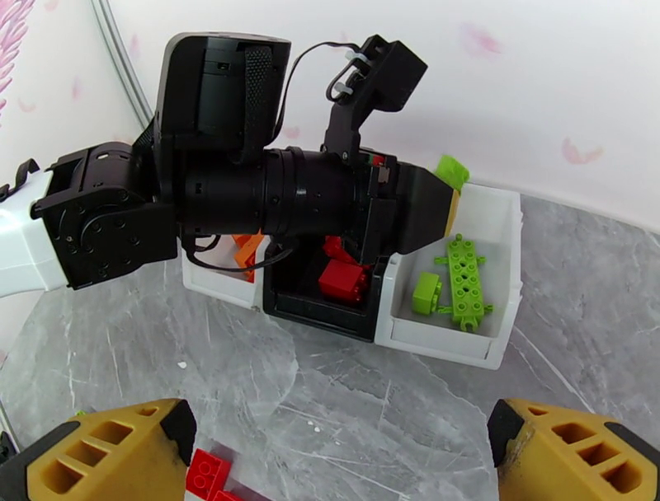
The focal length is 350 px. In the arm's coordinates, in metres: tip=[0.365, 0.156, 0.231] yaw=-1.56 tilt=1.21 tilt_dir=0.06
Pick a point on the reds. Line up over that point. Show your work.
Reds: pixel (342, 279)
Spot straight below the gripper: (378, 475)
Error right in the image ≈ -0.023 m
Error up in the image ≈ 0.193 m
Image right, in the arm's axes = (cos(yaw), sin(yaw)) = (cos(-1.56), sin(-1.56)) = (0.011, -1.000)
Image up, in the arm's axes = (-sin(yaw), cos(yaw)) = (1.000, 0.011)
Move = error right × image right + error up × image up = -0.023 × (0.011, -1.000) + 0.193 × (1.000, 0.011) = (0.193, 0.025) m
Goal = tip + move = (0.365, 0.156) + (0.193, 0.025) = (0.558, 0.181) m
Distance to move = √(0.193² + 0.025²) = 0.195 m
Lined up to begin with (within 0.02 m)? 0.195 ≥ 0.02, so no
